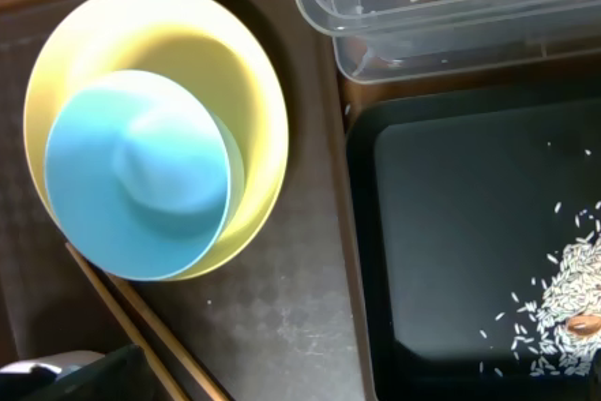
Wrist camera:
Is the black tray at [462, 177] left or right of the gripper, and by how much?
Right 6.0 cm
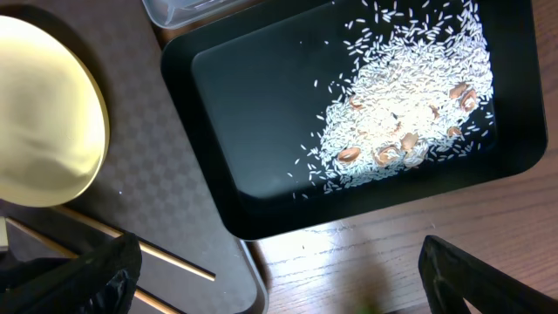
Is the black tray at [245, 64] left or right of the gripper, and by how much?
Left 3.0 cm
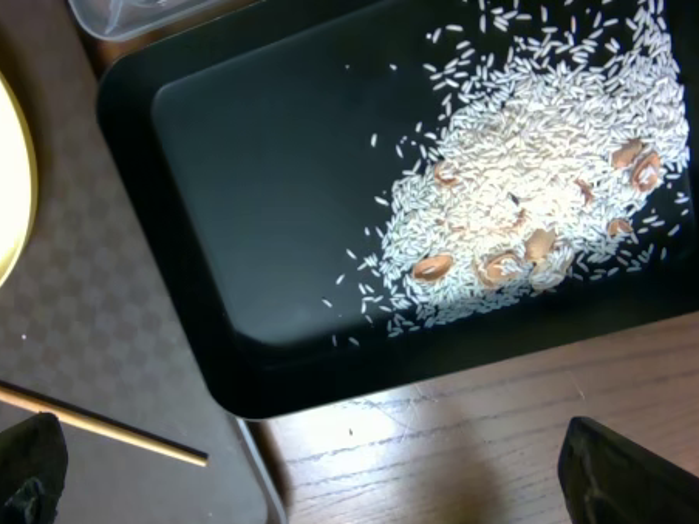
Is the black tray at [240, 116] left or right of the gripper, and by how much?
Left 3.5 cm
